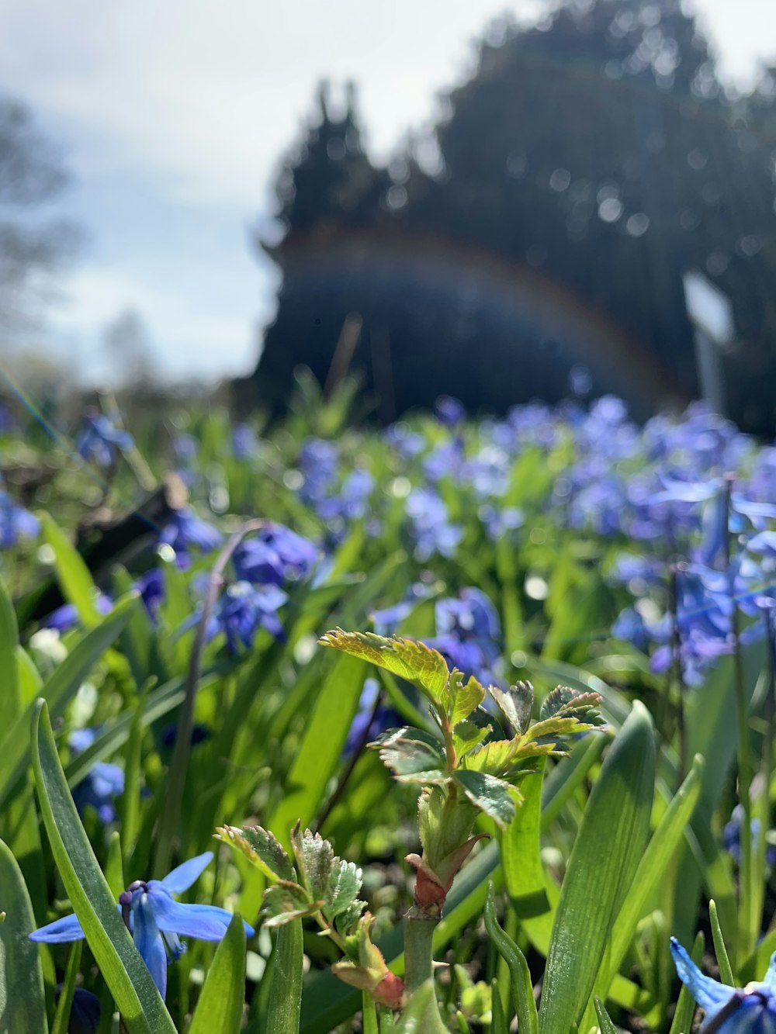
**Question:** Which one is deeper in the image, the green leaf at (652, 871) or the drooping flower bell at (157, 919)?
**Answer:** green leaf

**Question:** i need the depth for the flower petal at (191, 918)
Answer in inches. Leave out the unit.
**Answer:** 6.0

**Question:** How much is the distance from the serrated green leaf at (396, 658) to the point at (314, 775)? Answer in inches. Leave out the unit.
**Answer:** 3.7

**Question:** Where along the depth axis is the serrated green leaf at (396, 658), counting from the camera? Answer in inches. Leave out the unit.
**Answer:** 5.4

